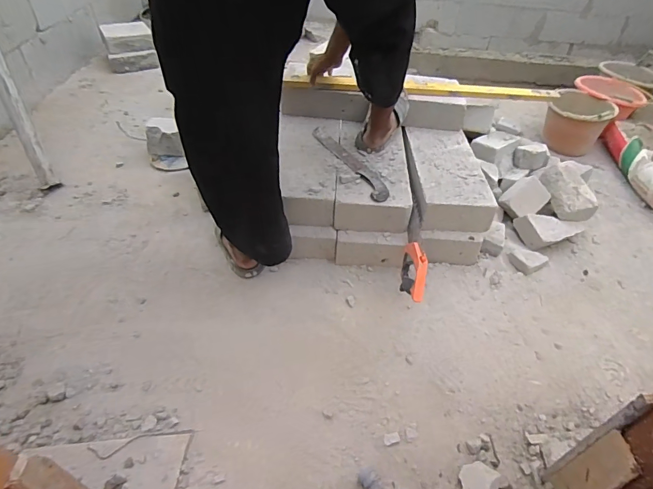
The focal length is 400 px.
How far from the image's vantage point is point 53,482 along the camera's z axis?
61.0cm

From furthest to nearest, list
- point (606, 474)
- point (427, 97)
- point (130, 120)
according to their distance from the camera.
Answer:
1. point (130, 120)
2. point (427, 97)
3. point (606, 474)

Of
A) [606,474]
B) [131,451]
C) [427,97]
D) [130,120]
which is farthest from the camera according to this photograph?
[130,120]

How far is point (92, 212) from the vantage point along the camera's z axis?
1311mm

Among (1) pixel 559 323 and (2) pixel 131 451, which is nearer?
(2) pixel 131 451

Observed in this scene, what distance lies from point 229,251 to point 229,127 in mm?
595

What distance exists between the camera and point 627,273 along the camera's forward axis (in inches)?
46.84

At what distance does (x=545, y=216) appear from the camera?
1.24 meters

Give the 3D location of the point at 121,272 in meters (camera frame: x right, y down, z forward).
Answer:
(-0.549, 0.069, 1.154)

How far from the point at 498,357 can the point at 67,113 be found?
6.121ft

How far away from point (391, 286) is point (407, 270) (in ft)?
0.31

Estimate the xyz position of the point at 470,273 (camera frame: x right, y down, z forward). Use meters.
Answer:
(0.422, 0.082, 1.145)

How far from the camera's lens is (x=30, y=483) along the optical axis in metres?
0.56

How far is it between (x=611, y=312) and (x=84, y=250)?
1494 mm

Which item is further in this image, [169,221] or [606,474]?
[169,221]

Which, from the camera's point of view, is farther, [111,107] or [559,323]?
[111,107]

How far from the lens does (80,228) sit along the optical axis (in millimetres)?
1260

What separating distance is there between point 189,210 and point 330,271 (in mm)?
521

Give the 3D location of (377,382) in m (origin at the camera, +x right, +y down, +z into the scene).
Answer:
(0.118, 0.305, 0.918)

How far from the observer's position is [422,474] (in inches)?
31.43

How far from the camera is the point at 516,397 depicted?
90.3 cm

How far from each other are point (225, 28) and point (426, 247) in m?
0.78

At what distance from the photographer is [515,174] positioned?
1391 mm
